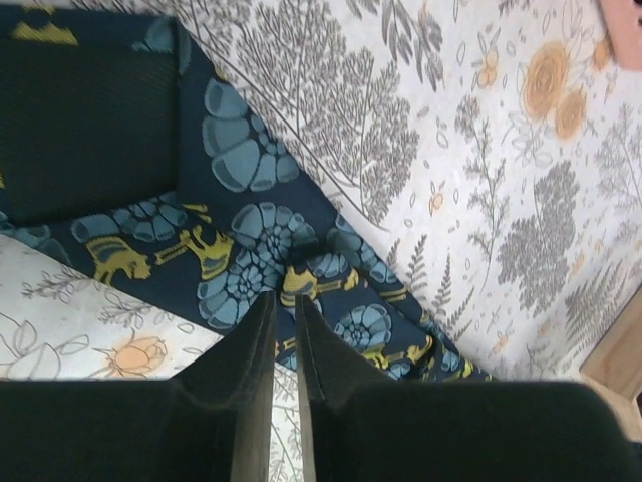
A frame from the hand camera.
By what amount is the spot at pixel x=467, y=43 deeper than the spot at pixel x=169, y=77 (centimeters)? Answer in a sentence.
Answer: The extra depth of the spot at pixel x=467, y=43 over the spot at pixel x=169, y=77 is 7.2 centimeters.
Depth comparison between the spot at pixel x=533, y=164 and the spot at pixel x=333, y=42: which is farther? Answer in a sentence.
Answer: Of the pair the spot at pixel x=533, y=164 and the spot at pixel x=333, y=42, the one farther out is the spot at pixel x=533, y=164.
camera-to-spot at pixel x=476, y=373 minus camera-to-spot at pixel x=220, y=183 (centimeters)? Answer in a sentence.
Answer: The spot at pixel x=476, y=373 is farther from the camera than the spot at pixel x=220, y=183 by 15.1 centimeters.
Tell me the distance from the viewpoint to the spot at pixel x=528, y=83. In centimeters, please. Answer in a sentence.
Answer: The spot at pixel x=528, y=83 is at a depth of 23.7 centimeters.
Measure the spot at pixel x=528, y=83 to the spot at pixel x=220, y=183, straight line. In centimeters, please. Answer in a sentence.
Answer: A straight line from the spot at pixel x=528, y=83 to the spot at pixel x=220, y=183 would be 18.2 centimeters long.
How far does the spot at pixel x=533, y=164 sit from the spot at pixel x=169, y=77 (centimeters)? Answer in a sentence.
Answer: The spot at pixel x=169, y=77 and the spot at pixel x=533, y=164 sit about 22.3 centimeters from each other.
